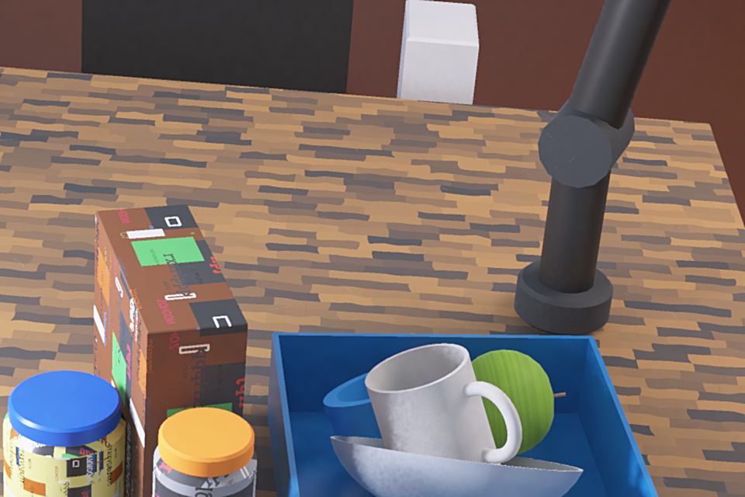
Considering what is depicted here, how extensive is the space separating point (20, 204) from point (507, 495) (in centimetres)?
69.0

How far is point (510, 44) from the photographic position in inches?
165.98

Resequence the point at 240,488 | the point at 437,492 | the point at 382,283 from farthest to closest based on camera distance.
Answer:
the point at 382,283 > the point at 437,492 > the point at 240,488

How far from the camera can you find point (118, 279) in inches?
52.83

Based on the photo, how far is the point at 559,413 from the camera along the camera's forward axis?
5.212ft

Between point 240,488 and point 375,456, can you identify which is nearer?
point 240,488

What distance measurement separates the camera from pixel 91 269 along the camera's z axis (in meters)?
1.741

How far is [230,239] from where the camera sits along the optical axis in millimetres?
1813

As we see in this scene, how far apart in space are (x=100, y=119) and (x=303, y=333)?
582 millimetres

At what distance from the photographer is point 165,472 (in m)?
1.244

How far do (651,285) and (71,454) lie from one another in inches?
27.21

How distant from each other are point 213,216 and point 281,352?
1.146 ft

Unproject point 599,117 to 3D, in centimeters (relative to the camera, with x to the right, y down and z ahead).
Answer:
(19.0, -11.0, 161.9)

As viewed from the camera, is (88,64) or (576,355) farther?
(88,64)

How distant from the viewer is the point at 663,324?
1739mm

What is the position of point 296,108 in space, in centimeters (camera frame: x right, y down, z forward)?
(-8.2, -15.1, 208.7)

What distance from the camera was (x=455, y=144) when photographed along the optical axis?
2038mm
